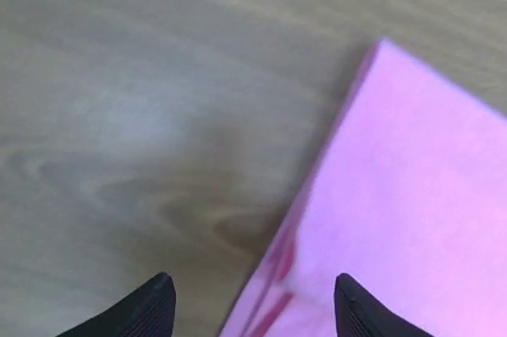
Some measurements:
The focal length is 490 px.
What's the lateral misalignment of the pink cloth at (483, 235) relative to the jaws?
9.4 cm to the right
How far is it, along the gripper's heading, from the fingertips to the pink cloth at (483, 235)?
4.5 cm
